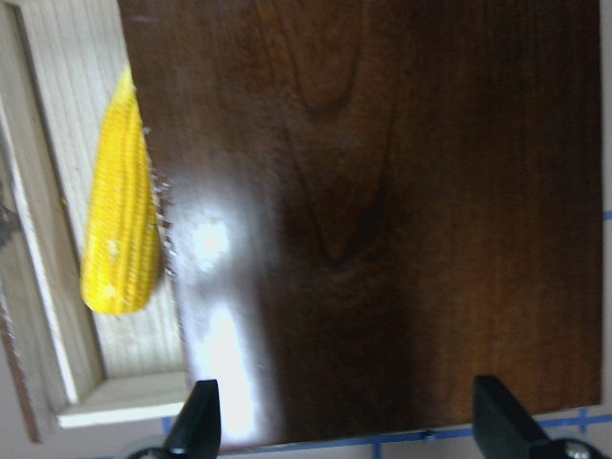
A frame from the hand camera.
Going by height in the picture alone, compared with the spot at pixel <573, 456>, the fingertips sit higher.
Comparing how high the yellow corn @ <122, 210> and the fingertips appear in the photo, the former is higher.
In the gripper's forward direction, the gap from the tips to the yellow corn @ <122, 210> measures 152 millimetres.
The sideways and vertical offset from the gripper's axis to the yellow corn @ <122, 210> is 142 millimetres left and 55 millimetres up.
